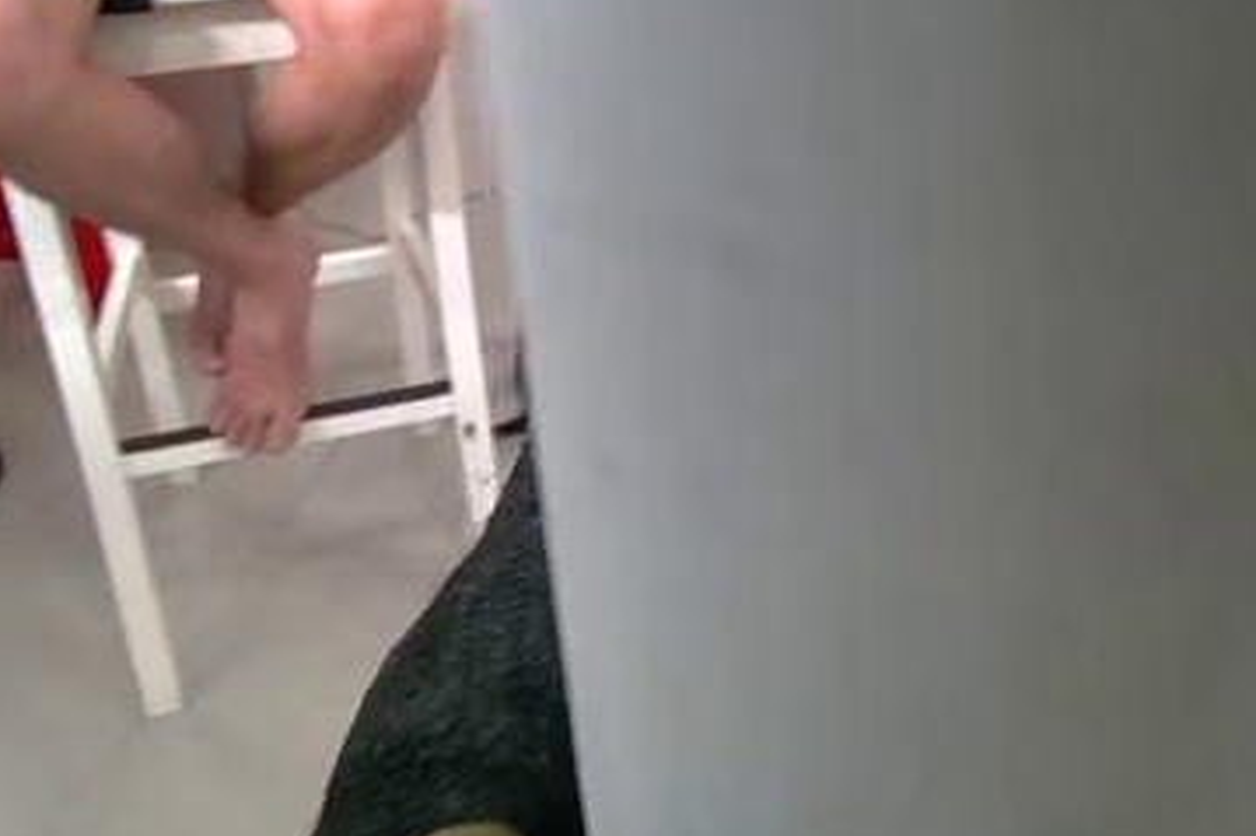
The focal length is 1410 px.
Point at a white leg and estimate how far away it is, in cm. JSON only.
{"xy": [50, 267], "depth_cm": 91.2}
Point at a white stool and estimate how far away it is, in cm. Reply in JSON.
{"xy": [201, 29], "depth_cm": 91.7}
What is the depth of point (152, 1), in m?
0.915
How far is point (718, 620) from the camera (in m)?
0.058
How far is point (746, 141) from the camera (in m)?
0.056
